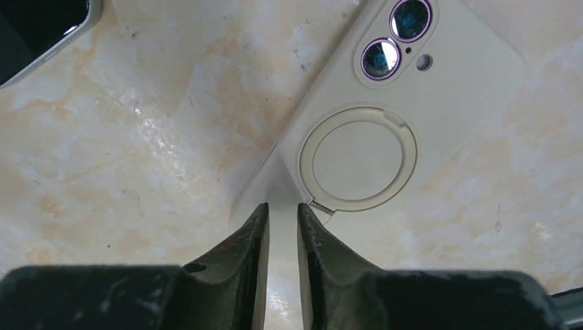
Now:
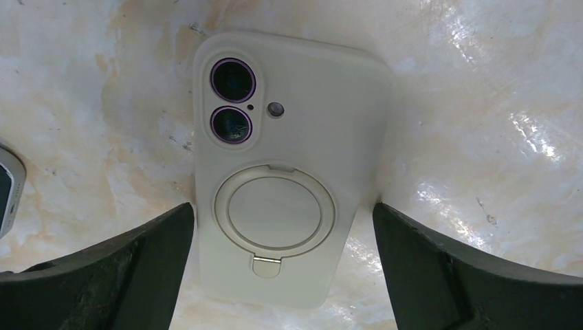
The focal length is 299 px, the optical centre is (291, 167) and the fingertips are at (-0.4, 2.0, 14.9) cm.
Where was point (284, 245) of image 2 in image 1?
[344, 198]
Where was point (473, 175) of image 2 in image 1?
[507, 184]
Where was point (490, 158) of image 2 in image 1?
[525, 173]
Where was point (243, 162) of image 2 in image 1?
[366, 100]
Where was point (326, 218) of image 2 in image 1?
[399, 181]
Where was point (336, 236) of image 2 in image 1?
[394, 203]
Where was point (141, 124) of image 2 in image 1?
[276, 23]
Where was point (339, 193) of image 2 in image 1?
[420, 163]
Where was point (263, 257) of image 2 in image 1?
[320, 205]
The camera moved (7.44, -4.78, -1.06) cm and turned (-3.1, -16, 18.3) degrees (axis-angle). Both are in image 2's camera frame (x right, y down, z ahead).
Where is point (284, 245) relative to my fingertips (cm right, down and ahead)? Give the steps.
In image 1: (344, 198)
Lens distortion: small
With the camera's turn undone = (344, 198) rotated by (3.1, 16, -18.3) degrees = (441, 150)
Disparity in x = 441 − 284 = 157 px
Pixels from centre = 441 − 291 = 150 px
Depth = (focal length × move right − pixels from centre × move ahead) / disparity = (299 × 7.44 − 150 × (-1.06)) / 157 = (2224.56 − (-159)) / 157 = 2383.56 / 157 = 15.2 cm
Right of the camera = (x − centre x) × depth / focal length = (284 − 291) × 15.2 / 299 = -0.4 cm
Down from the camera = (y − centre y) × depth / focal length = (245 − 167) × 15.2 / 299 = 4.0 cm
From the fingertips = (right, down, depth) − fingertips = (-0.4, 4.0, 15.2) − (-0.4, 2.0, 14.9) = (0.0, 2.0, 0.3) cm
Is that point where the fingertips would close? maybe
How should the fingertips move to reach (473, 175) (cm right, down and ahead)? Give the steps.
In image 1: (507, 184)
Lens distortion: small
With the camera's turn undone = (507, 184) rotated by (3.1, 16, -18.3) degrees = (661, 64)
Disparity in x = 661 − 473 = 188 px
Pixels from centre = 661 − 291 = 370 px
Depth = (focal length × move right − pixels from centre × move ahead) / disparity = (299 × 7.44 − 370 × (-1.06)) / 188 = (2224.56 − (-392.2)) / 188 = 2616.76 / 188 = 13.9 cm
Right of the camera = (x − centre x) × depth / focal length = (473 − 291) × 13.9 / 299 = 8.5 cm
Down from the camera = (y − centre y) × depth / focal length = (175 − 167) × 13.9 / 299 = 0.4 cm
From the fingertips = (right, down, depth) − fingertips = (8.5, 0.4, 13.9) − (-0.4, 2.0, 14.9) = (8.9, -1.6, -1.0) cm
Is that point where the fingertips would close? no
